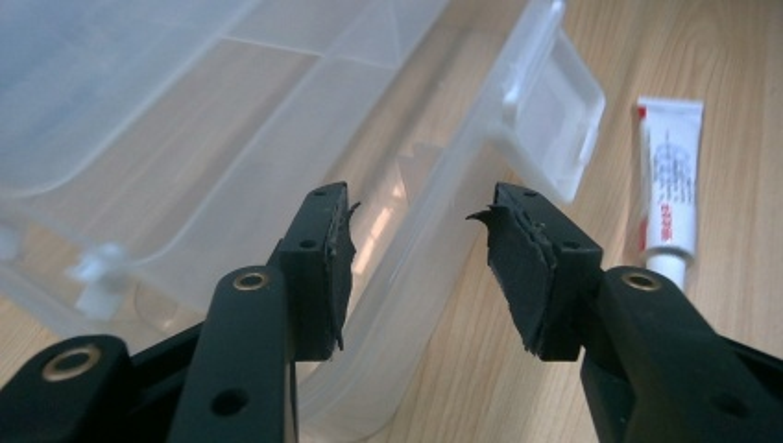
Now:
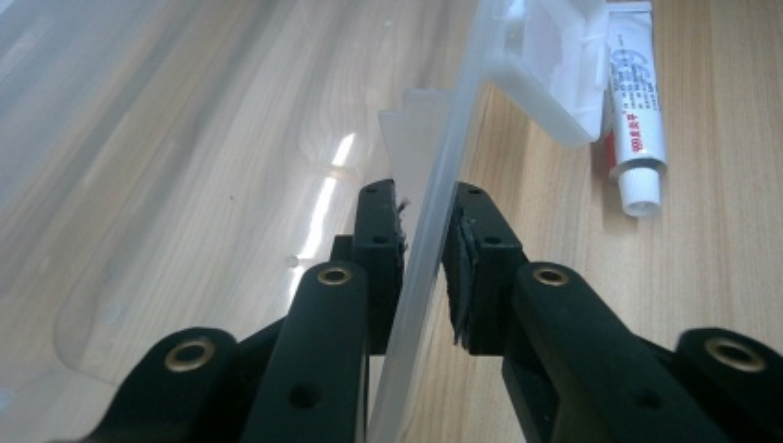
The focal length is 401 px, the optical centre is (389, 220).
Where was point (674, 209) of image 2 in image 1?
[700, 298]
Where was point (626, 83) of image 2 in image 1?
[666, 176]
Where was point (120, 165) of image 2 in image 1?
[219, 185]
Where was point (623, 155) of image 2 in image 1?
[652, 242]
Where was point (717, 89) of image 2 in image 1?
[760, 192]
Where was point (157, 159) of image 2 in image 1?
[248, 184]
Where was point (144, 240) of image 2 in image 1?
[227, 250]
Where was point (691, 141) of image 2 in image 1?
[726, 237]
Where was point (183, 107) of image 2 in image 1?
[276, 144]
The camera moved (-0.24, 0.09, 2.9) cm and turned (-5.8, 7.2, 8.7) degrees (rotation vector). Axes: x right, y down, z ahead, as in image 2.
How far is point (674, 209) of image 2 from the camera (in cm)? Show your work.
Same point in image 1: (700, 298)
Lens distortion: small
Without the rotation = (700, 298) rotated by (5.8, -7.2, -8.7) degrees = (628, 212)
Disparity in x = 628 − 674 = -46 px
Pixels from centre = 628 − 389 = 239 px
Depth = (focal length × move right − pixels from centre × move ahead) ÷ disparity = (401 × (-0.24) − 239 × 2.9) ÷ (-46) = (-96.24 − 693.1) ÷ (-46) = -789.34 ÷ (-46) = 17.2 cm
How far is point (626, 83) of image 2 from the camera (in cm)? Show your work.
Same point in image 1: (666, 176)
Lens distortion: small
Without the rotation = (666, 176) rotated by (5.8, -7.2, -8.7) degrees = (590, 103)
Disparity in x = 590 − 626 = -36 px
Pixels from centre = 590 − 389 = 201 px
Depth = (focal length × move right − pixels from centre × move ahead) ÷ disparity = (401 × (-0.24) − 201 × 2.9) ÷ (-36) = (-96.24 − 582.9) ÷ (-36) = -679.14 ÷ (-36) = 18.9 cm
